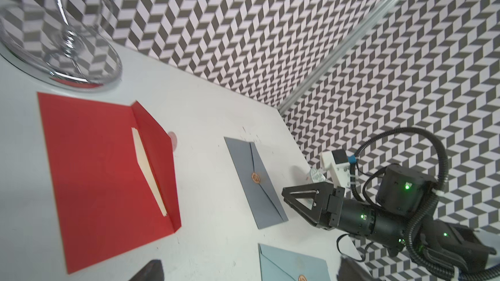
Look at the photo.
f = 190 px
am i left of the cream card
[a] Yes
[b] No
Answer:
[b] No
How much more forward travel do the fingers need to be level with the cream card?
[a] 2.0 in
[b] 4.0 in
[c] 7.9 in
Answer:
[c] 7.9 in
